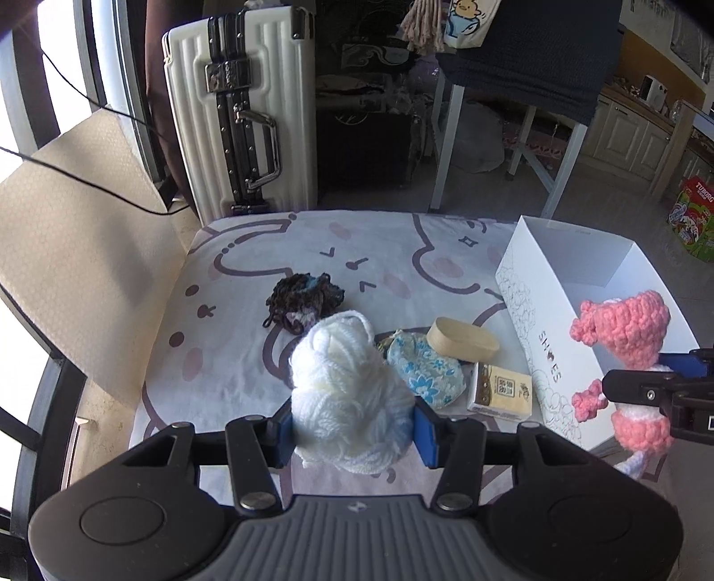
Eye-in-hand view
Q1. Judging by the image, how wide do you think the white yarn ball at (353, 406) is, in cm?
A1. about 4.7 centimeters

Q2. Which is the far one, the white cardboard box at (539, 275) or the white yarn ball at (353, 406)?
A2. the white cardboard box

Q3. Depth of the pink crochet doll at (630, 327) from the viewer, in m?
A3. about 0.130 meters

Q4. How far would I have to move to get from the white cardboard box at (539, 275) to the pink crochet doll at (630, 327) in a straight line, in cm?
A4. about 24.7 centimeters

